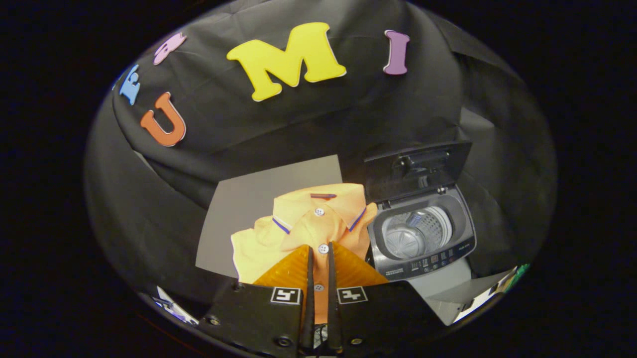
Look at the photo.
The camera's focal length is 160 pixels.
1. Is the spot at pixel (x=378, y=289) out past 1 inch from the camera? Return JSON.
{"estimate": true}
